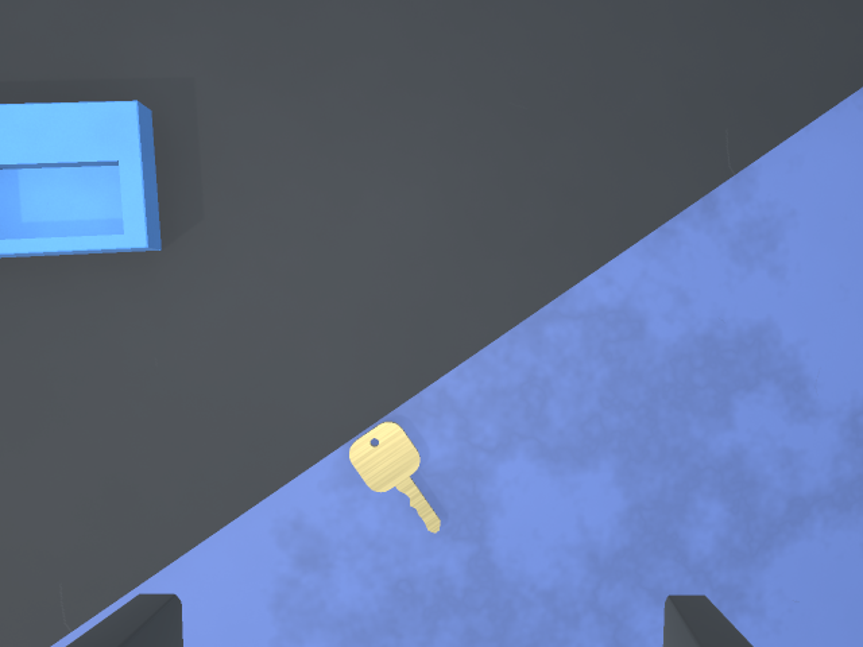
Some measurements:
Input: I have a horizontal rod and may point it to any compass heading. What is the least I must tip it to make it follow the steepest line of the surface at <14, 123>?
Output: 0 degrees.
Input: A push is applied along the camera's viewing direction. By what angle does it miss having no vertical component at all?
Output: 88 degrees.
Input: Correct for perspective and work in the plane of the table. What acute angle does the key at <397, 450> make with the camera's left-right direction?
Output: 56 degrees.
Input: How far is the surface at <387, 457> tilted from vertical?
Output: 90 degrees.
